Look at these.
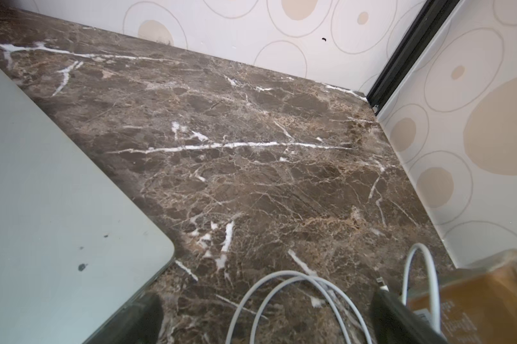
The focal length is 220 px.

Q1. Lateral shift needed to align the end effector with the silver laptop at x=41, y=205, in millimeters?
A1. Left 155 mm

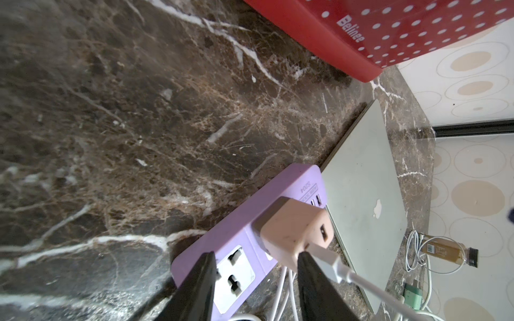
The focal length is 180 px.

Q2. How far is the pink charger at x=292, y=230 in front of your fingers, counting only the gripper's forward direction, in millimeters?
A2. 25 mm

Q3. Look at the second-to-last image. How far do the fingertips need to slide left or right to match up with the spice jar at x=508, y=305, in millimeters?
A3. Right 128 mm

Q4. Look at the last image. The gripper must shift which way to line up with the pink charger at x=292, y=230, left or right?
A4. Right

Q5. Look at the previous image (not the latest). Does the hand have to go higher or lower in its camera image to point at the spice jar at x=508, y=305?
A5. Down

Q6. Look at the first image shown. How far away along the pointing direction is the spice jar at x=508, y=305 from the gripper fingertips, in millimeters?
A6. 13 mm

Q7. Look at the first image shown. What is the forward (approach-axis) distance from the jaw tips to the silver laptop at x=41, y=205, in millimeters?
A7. 61 mm

